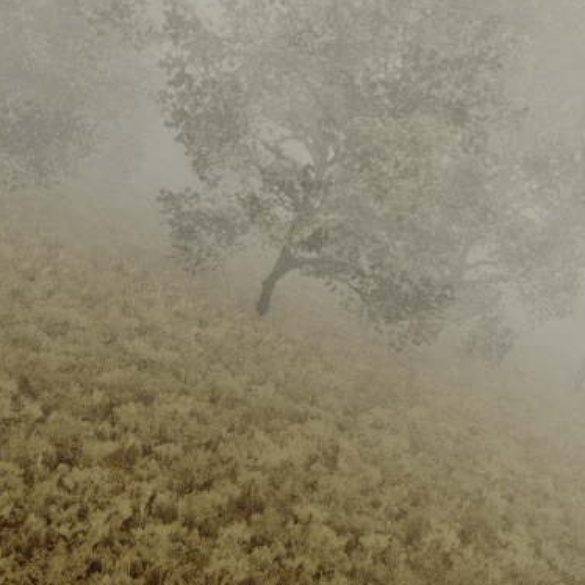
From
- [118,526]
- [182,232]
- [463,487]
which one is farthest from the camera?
[182,232]

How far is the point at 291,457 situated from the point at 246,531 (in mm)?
1939

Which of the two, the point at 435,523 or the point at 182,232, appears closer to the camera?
the point at 435,523

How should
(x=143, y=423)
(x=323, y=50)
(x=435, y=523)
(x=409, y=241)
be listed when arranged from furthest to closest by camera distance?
1. (x=409, y=241)
2. (x=323, y=50)
3. (x=143, y=423)
4. (x=435, y=523)

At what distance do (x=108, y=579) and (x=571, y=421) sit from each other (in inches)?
703

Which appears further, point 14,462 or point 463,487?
point 463,487

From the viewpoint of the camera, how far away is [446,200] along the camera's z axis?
15.9 meters

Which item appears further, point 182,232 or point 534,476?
point 182,232

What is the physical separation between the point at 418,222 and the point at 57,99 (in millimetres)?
16187

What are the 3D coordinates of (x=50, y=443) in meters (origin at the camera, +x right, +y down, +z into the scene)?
(-3.32, 2.14, 7.42)

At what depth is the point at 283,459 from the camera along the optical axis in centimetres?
843

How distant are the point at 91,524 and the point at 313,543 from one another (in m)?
2.67

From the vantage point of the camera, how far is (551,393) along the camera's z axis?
66.5ft

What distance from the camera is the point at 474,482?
33.3 ft

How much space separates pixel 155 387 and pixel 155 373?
1.45ft

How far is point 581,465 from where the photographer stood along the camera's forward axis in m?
13.1

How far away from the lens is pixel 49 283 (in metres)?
13.5

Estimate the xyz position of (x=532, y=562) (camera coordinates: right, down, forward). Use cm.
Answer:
(385, 434, 735)

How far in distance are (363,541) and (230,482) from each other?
2.18 m

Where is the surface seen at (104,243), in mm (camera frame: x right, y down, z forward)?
(-7151, -1831, 20817)

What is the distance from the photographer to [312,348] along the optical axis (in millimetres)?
17024

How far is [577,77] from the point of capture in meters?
18.6

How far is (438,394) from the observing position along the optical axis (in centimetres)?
1584
